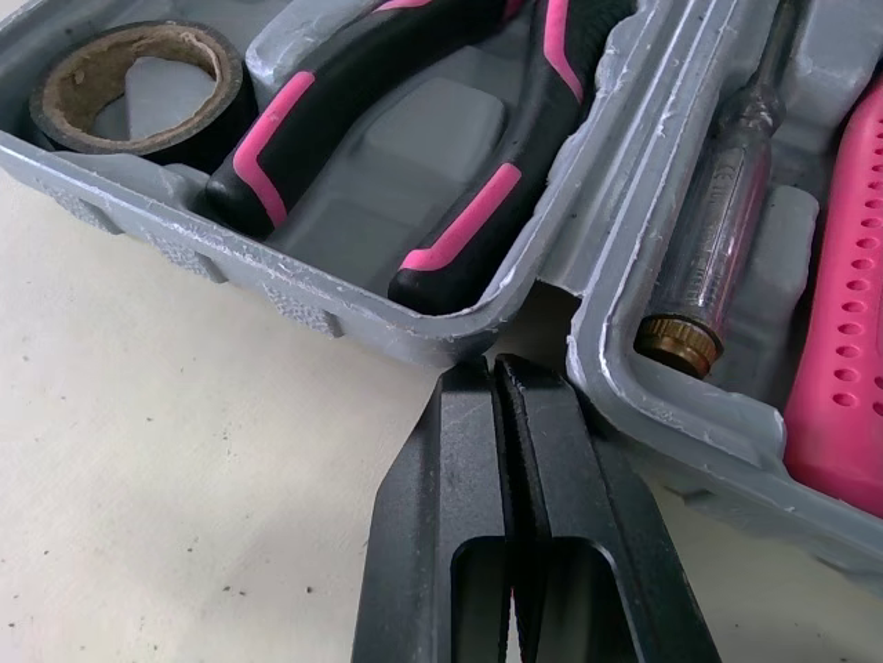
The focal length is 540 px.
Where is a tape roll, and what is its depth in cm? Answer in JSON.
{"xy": [87, 79], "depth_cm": 11.8}
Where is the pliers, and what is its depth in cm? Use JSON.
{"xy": [403, 35], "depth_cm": 12.0}
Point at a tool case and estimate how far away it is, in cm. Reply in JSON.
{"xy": [709, 435], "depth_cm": 7.4}
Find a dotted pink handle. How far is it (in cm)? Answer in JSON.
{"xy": [835, 404], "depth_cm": 8.3}
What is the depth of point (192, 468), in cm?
9.5
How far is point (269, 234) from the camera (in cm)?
10.6
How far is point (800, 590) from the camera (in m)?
0.088
